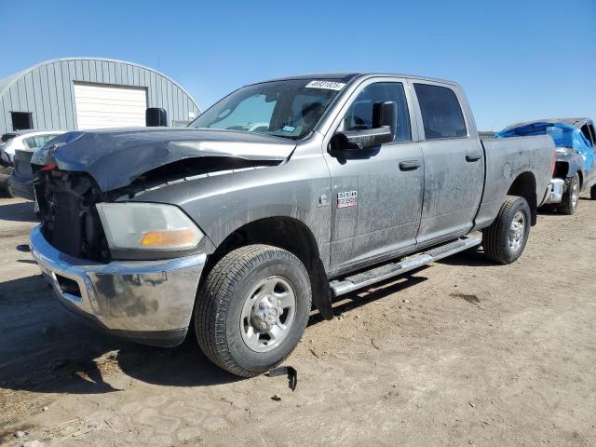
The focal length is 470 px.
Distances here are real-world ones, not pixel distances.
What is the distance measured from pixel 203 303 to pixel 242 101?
2171 mm

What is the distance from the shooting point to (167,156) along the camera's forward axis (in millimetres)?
2486

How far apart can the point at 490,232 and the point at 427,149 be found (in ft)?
6.67

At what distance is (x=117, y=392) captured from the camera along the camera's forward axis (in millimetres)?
2826

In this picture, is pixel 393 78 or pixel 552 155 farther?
pixel 552 155

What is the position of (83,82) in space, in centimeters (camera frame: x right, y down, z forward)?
(-1002, -658, 2170)

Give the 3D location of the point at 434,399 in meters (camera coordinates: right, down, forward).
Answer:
(0.82, 1.06, 2.81)

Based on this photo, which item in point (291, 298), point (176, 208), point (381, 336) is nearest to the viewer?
point (176, 208)

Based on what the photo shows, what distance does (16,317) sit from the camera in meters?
3.90

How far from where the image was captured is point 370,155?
3.56 meters

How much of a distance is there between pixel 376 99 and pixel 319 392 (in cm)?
238

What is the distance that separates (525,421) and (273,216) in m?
1.87

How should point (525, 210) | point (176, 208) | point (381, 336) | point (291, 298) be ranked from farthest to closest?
point (525, 210)
point (381, 336)
point (291, 298)
point (176, 208)

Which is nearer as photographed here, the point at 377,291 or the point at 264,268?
the point at 264,268

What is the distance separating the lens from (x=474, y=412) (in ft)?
8.77

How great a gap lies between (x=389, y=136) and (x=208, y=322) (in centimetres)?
185

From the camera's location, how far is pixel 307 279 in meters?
3.16

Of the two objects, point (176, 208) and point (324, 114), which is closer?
point (176, 208)

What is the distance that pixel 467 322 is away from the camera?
401 centimetres

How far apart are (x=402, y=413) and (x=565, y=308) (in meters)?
2.53

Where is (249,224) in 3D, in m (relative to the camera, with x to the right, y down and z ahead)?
(-0.32, 0.01, 3.06)

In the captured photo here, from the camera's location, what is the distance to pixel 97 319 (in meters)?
2.55

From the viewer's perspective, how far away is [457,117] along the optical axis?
4828 mm
